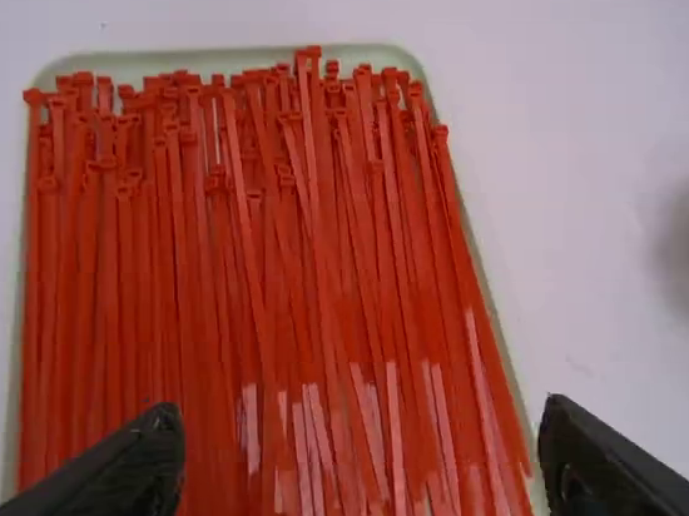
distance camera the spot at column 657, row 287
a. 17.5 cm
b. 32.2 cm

b. 32.2 cm

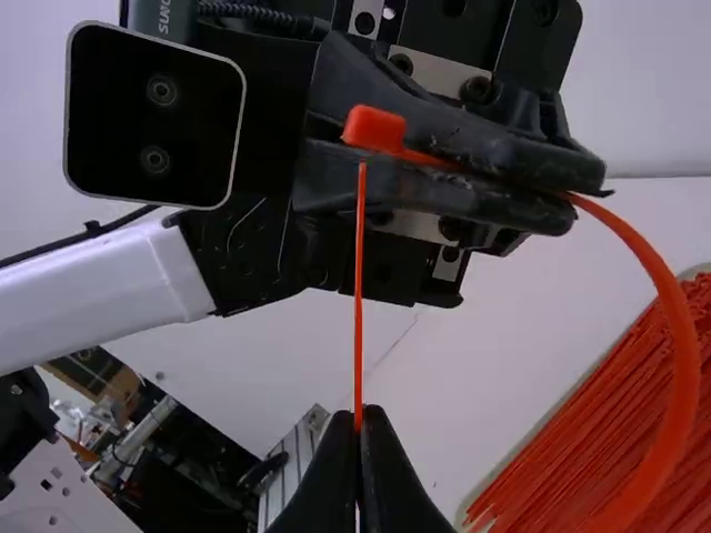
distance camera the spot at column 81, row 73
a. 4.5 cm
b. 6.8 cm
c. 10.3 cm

c. 10.3 cm

